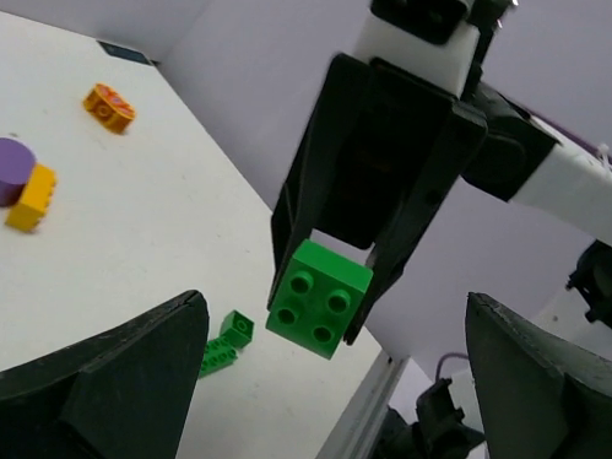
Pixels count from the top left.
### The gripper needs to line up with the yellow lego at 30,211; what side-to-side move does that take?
0.288 m left.

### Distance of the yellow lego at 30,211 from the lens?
Around 0.432 m.

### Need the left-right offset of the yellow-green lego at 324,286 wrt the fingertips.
0.006 m left.

